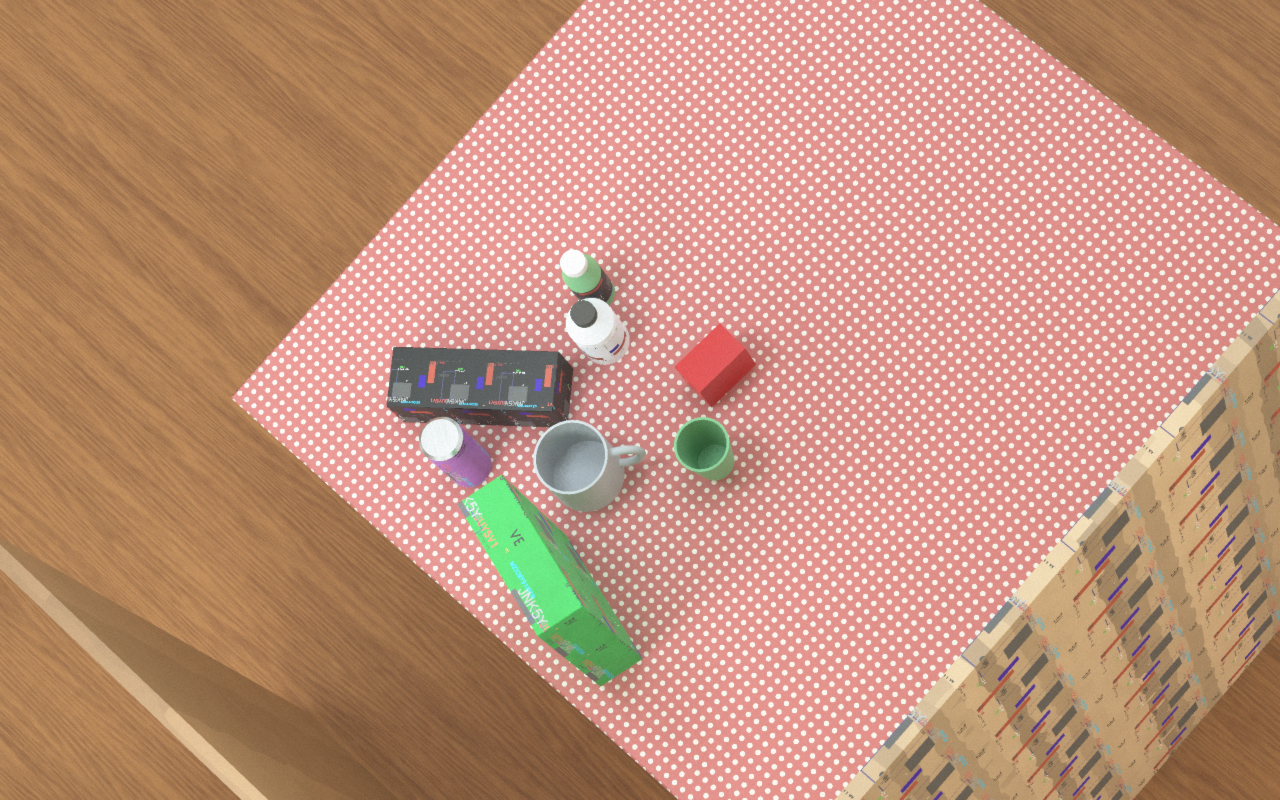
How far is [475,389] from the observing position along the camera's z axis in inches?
154.82

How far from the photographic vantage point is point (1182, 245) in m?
3.863

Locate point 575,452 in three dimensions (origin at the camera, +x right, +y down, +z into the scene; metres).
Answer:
(-0.076, 0.062, 3.957)

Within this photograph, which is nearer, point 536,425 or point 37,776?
point 536,425

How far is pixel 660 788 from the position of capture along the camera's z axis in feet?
15.667

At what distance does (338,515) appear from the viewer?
499.8 cm

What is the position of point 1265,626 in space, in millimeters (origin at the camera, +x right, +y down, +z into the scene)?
(850, 308, 4540)

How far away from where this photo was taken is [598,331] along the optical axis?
12.778 ft

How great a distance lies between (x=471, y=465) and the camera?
12.834 ft

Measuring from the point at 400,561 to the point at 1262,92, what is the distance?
143.7cm

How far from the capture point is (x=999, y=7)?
4980 mm

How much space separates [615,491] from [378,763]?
1.104 m

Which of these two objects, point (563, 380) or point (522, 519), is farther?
point (563, 380)

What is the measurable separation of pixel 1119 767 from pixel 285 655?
1.291 meters

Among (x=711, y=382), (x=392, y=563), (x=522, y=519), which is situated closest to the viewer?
(x=522, y=519)

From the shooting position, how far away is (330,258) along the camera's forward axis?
5114 millimetres

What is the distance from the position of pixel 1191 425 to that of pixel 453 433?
0.881 metres
